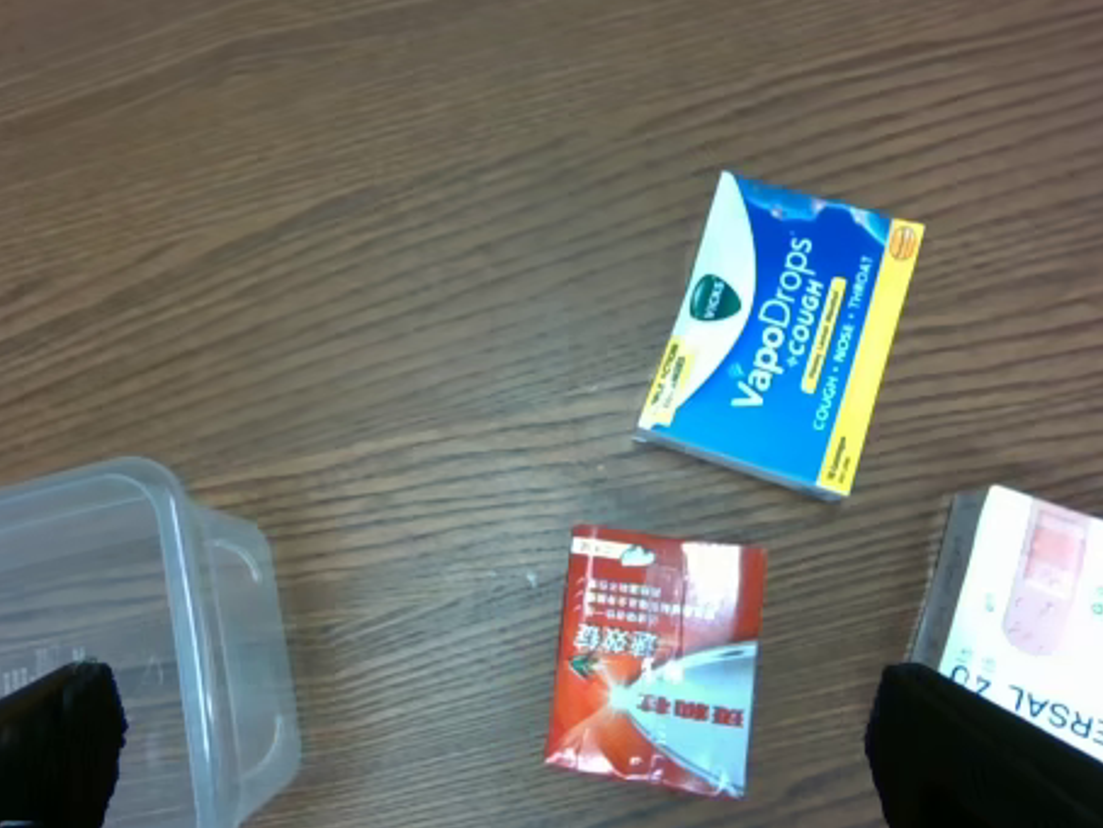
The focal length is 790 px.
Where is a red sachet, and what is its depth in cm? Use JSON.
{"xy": [662, 617], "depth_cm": 28.3}
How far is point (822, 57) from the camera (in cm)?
35.5
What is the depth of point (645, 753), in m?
0.273
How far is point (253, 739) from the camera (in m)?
0.292
